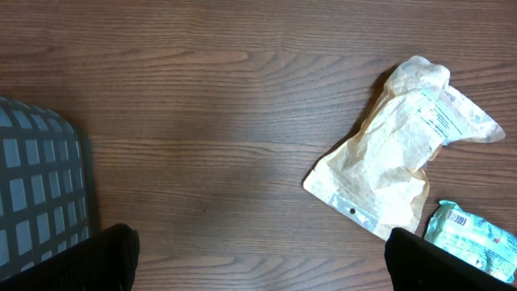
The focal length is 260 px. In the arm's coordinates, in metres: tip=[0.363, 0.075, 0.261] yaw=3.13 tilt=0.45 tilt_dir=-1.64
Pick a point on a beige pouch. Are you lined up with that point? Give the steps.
Beige pouch: at (367, 179)
Where the gripper would land: (252, 169)
Gap right in the picture ≈ 0.144 m
Gap up in the picture ≈ -0.007 m
Picture right, in the arm's axes = (cos(yaw), sin(yaw)) = (cos(3.13), sin(3.13)) = (-1.000, 0.012)
Picture up, in the arm's axes = (-sin(yaw), cos(yaw)) = (-0.012, -1.000)
Move = gap right * picture right + gap up * picture up = 0.144 * (-1.000, 0.012) + (-0.007) * (-0.012, -1.000) = (-0.144, 0.009) m
Target = tip + move = (0.363, 0.075) + (-0.144, 0.009) = (0.219, 0.084) m
Length of the move = sqrt((-0.144)^2 + 0.009^2) = 0.144 m
Lined up (within 0.02 m)? 0.144 >= 0.02, so no
